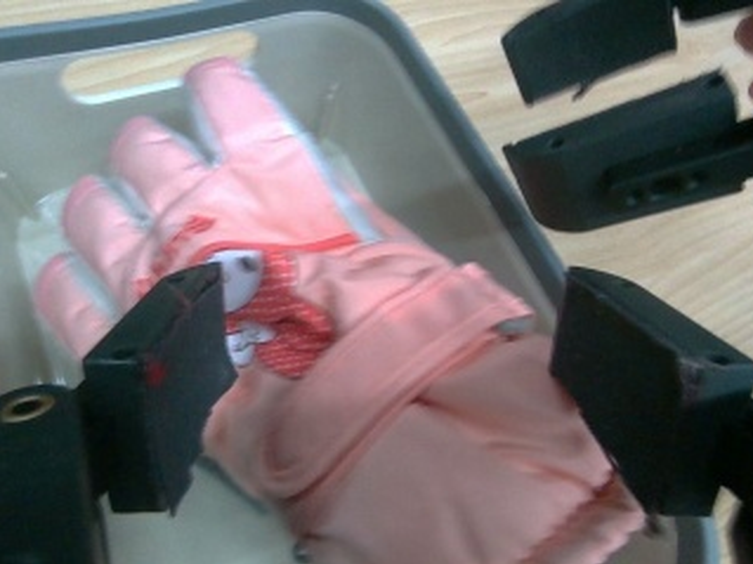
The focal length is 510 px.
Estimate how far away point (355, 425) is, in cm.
9.5
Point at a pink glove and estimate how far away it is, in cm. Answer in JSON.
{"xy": [397, 428], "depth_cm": 9.5}
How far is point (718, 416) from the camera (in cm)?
6.4
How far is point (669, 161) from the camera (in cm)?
9.1
